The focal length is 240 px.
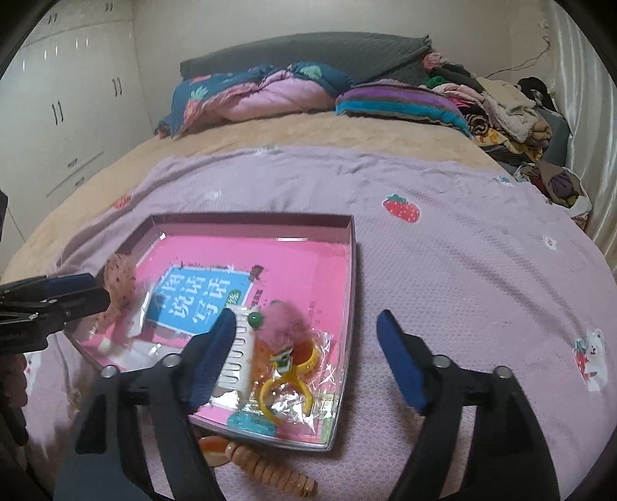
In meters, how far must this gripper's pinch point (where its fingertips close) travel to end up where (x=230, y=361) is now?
0.063

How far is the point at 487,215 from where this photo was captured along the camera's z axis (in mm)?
292

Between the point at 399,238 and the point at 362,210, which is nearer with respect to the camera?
the point at 399,238

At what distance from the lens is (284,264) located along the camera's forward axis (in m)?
0.257

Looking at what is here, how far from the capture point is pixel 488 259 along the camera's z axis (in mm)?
221

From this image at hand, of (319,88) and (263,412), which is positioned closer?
(263,412)

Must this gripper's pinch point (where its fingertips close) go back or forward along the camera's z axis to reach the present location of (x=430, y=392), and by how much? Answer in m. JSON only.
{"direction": "back", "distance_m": 0.068}

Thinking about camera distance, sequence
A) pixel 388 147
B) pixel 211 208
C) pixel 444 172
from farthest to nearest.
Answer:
pixel 388 147
pixel 444 172
pixel 211 208

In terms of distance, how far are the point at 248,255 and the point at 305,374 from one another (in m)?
0.158

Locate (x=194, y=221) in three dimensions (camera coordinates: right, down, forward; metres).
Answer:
(-0.156, -0.043, 0.301)

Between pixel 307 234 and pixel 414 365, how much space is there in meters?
0.219

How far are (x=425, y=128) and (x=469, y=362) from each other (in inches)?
35.70

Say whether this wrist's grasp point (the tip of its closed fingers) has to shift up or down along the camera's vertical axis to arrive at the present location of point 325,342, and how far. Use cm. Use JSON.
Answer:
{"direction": "down", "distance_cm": 3.5}

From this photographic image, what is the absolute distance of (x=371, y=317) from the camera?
0.645 ft

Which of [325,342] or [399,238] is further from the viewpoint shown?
[399,238]

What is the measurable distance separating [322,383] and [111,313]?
22.5 centimetres

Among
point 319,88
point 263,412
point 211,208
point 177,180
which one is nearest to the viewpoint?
point 263,412

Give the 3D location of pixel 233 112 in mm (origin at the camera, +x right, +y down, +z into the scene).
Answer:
(-366, -704, 994)

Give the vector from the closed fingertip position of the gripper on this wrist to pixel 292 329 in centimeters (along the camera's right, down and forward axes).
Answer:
(-1.0, 1.4, 2.3)

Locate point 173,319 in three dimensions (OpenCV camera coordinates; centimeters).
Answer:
(-13.5, 6.8, 20.7)

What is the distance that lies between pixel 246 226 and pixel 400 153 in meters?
0.437

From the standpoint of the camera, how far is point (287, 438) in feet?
0.418

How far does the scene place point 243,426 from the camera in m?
0.134

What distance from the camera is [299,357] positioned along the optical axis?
160 mm

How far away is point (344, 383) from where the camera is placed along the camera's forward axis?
130 millimetres

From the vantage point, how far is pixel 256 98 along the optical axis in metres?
0.968

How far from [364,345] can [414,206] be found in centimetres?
23.1
